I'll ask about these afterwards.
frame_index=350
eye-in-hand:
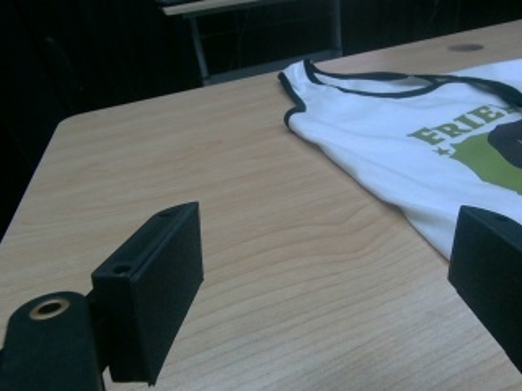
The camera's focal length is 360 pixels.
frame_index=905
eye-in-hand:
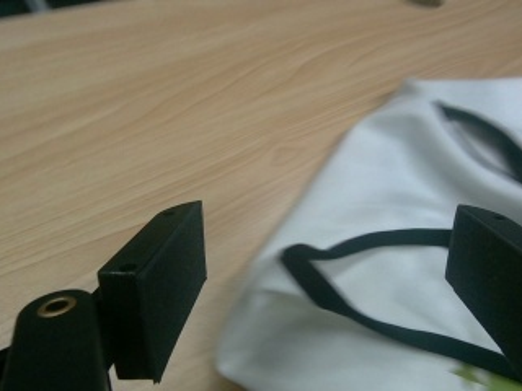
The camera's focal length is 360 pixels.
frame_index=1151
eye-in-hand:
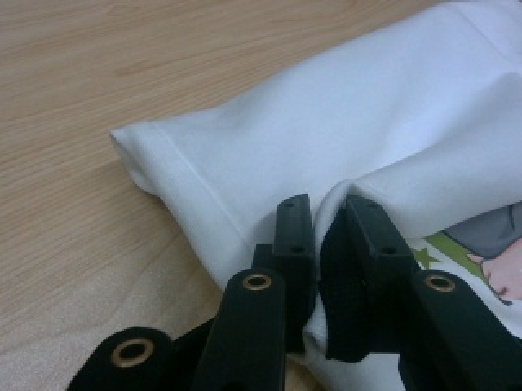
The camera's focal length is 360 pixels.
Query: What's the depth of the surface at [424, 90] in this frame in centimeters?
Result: about 17.7 cm
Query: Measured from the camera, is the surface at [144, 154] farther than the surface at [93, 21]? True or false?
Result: false
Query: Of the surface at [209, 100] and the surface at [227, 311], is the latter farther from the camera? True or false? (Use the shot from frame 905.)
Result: false
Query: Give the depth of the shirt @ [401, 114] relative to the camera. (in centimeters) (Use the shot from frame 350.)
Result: about 31.0 cm
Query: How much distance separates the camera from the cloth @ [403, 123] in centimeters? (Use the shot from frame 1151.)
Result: about 16.2 cm
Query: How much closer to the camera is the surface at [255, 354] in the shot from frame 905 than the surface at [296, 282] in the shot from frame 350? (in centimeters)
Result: 4.4 cm
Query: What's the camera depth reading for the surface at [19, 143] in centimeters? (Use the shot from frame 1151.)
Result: about 15.0 cm
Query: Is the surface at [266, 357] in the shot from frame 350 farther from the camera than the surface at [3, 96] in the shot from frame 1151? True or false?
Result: false
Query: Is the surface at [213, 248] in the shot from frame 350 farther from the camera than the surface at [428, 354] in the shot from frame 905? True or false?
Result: true
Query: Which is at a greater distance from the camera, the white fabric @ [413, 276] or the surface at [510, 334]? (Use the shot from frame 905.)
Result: the white fabric @ [413, 276]
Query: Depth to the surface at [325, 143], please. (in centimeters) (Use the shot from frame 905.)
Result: about 20.4 cm
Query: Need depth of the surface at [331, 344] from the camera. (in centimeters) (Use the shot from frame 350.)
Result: about 14.2 cm
